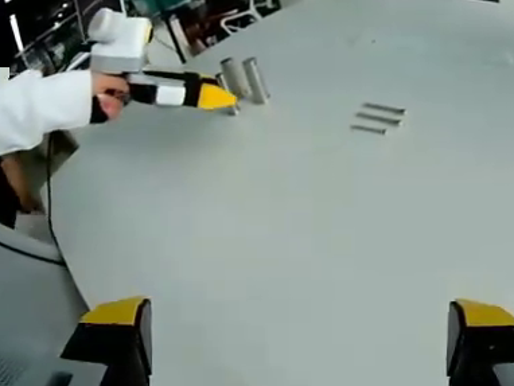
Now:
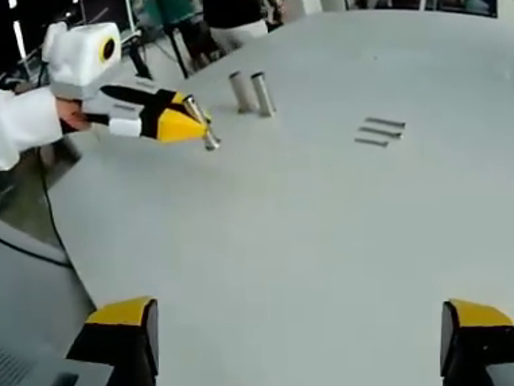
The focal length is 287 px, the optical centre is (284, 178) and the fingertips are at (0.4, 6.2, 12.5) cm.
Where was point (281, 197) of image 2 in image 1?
[275, 188]
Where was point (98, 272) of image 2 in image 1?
[91, 270]
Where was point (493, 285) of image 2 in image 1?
[495, 283]
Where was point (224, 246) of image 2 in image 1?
[217, 241]
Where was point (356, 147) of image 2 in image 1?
[353, 135]
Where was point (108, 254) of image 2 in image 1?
[101, 251]
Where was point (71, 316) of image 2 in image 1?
[65, 316]
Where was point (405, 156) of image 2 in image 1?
[403, 145]
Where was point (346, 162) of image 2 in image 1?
[342, 151]
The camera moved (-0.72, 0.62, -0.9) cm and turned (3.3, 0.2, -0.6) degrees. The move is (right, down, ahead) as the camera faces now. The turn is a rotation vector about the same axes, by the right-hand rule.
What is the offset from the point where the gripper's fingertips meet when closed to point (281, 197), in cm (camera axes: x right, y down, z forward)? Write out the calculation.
In image 1: (275, 188)
Lens distortion: small
Without the rotation = (275, 188) rotated by (-3.3, -0.2, 0.6) degrees = (274, 205)
Shift in y = 205 - 197 = 8 px, too small to triangulate
Depth ≈ 27.6 cm
Right of the camera = (x - centre x) × depth / focal length = (281 - 284) × 27.6 / 287 = -0.3 cm
Down from the camera = (y - centre y) × depth / focal length = (197 - 178) × 27.6 / 287 = 1.8 cm
Offset = (right, down, depth) - fingertips = (-0.3, 1.8, 27.6) - (0.4, 6.2, 12.5) = (-0.7, -4.4, 15.1) cm
Between the fingers? no
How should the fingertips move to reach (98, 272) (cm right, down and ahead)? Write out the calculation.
In image 1: (91, 270)
Lens distortion: too large to triangulate
Depth ≈ 25.1 cm
Right of the camera ≈ -20.2 cm
Down from the camera ≈ 10.2 cm
Offset = (right, down, depth) - fingertips = (-20.2, 10.2, 25.1) - (0.4, 6.2, 12.5) = (-20.6, 4.0, 12.6) cm
Between the fingers? no
